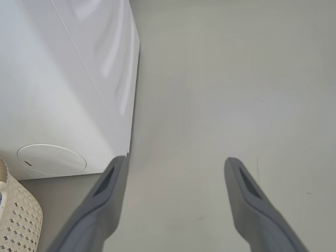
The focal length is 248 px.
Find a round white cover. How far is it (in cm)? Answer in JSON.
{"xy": [52, 159], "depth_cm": 39.4}
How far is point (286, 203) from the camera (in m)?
0.368
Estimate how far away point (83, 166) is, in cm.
41.4
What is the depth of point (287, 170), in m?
0.398
